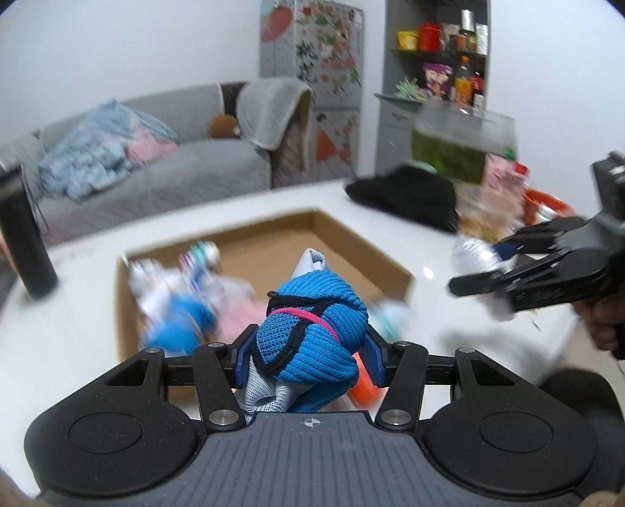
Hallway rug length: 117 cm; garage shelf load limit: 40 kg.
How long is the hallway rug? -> The hallway rug is 117 cm long.
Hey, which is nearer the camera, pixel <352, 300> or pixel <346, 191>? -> pixel <352, 300>
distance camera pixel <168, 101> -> roughly 1.31 m
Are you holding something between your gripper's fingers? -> Yes, a bundle of fabric.
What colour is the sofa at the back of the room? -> The sofa is grey.
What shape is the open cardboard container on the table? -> It is rectangular, with low sides.
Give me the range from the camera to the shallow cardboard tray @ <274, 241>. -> roughly 0.45 m
